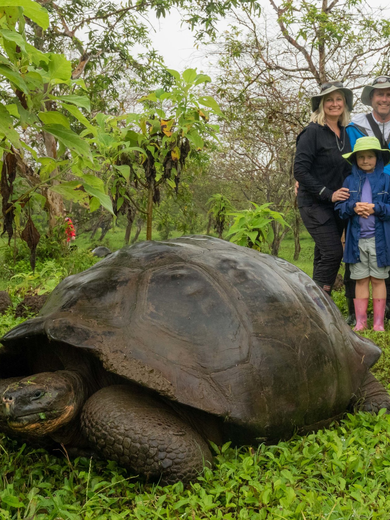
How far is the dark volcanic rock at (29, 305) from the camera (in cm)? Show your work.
Edge pixels: (15, 316), (48, 295)
Actual size ≈ 32.4 cm
Apparent size = √((48 − 15)² + (316 − 295)²) = 39 px
Focal length ≈ 540 px
Distance = focal length × actual size ÷ apparent size = 540 × 32.4 ÷ 39 = 448.6 cm
